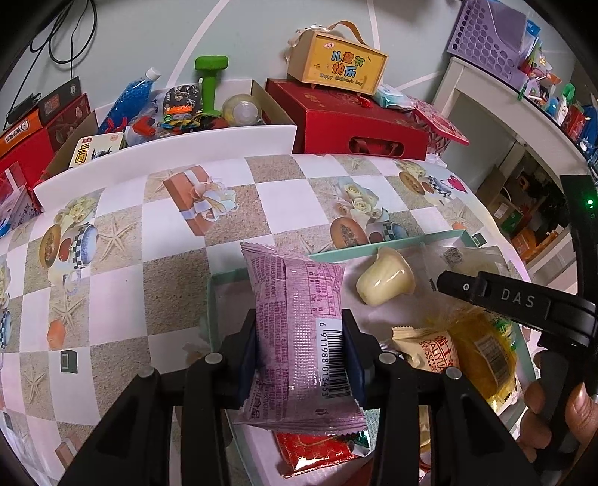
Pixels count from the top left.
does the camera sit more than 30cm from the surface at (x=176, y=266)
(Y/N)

N

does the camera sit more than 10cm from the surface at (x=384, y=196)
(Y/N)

Y

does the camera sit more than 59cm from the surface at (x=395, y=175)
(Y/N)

N

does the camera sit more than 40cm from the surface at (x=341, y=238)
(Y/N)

N

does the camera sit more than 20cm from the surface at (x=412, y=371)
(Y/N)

N

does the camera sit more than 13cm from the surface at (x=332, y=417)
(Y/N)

N

